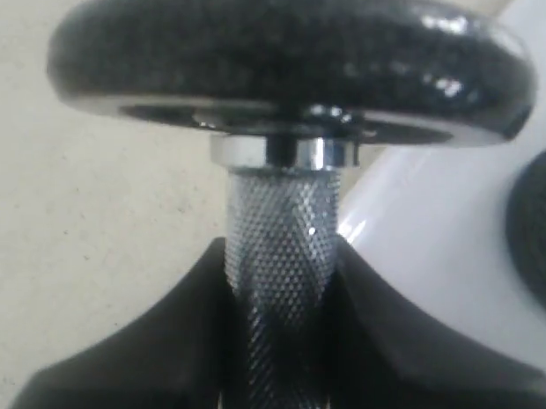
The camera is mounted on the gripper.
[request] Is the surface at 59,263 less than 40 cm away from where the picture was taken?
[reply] yep
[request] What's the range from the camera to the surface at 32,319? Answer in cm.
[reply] 20.2
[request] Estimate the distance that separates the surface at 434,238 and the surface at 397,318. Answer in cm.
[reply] 12.5
